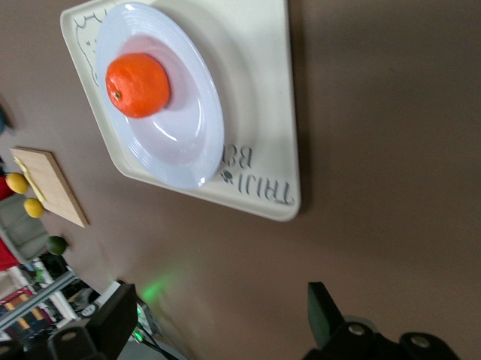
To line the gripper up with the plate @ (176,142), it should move 79 millimeters left and 85 millimeters up.
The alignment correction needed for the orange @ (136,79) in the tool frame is 104 millimeters left and 153 millimeters up.
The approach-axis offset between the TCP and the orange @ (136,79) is 174 millimeters.
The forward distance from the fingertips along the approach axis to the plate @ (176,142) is 255 millimeters.
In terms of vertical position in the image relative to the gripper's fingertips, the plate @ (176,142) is further up.
